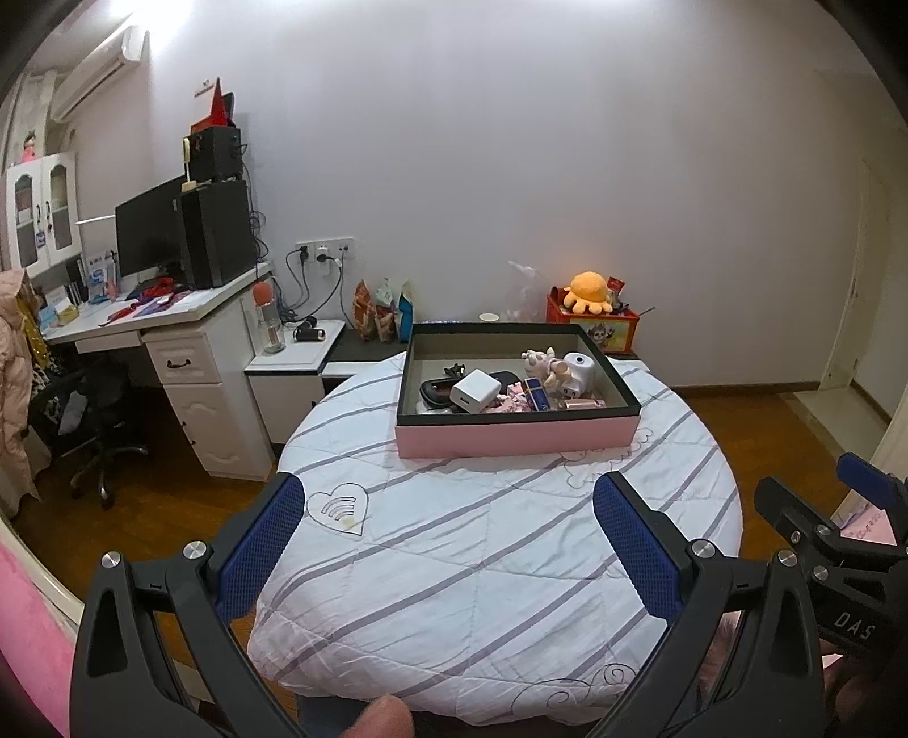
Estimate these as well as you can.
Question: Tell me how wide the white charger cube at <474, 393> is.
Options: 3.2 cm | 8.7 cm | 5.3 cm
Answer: 5.3 cm

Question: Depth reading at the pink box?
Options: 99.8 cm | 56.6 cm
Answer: 56.6 cm

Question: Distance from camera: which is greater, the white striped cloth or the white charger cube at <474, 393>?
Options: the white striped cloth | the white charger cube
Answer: the white charger cube

